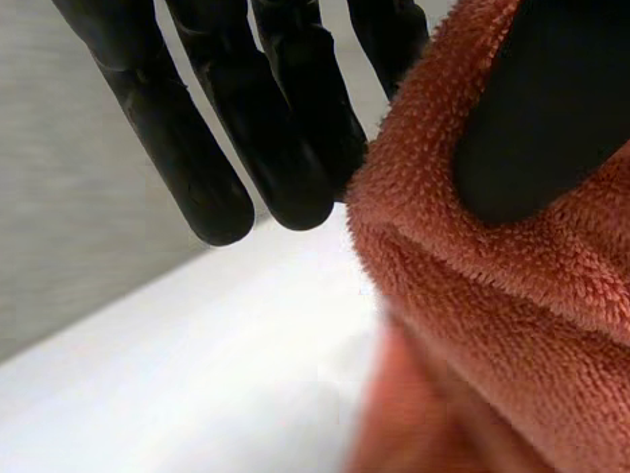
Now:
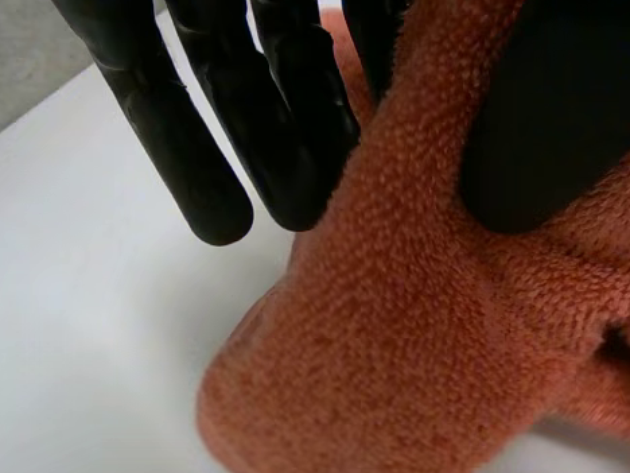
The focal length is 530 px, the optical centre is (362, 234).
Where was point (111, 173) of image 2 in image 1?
[97, 409]
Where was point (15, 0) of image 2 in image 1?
[85, 239]
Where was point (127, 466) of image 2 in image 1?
out of view
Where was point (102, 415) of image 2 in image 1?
out of view
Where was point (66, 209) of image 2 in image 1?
[45, 441]
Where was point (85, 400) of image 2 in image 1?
out of view
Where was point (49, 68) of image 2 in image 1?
[97, 293]
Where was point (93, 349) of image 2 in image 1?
out of view
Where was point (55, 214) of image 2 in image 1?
[34, 445]
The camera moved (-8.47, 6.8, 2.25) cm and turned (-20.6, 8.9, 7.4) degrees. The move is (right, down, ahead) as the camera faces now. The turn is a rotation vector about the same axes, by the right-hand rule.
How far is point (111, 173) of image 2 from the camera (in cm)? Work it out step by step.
Match in image 1: (97, 409)
Lens distortion: small
Without the rotation = (97, 409) rotated by (20.6, -8.9, -7.4) degrees = (20, 258)
Disparity in x = 20 - 111 = -91 px
Pixels from centre = 20 - 362 = -342 px
Depth = (focal length * move right - pixels from centre * move ahead) / disparity = (530 * (-8.47) - (-342) * 2.25) / (-91) = (-4489.1 - (-769.5)) / (-91) = -3719.6 / (-91) = 40.9 cm
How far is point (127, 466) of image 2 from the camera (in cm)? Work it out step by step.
Match in image 1: out of view, so can't triangulate
Estimated depth: about 22.7 cm
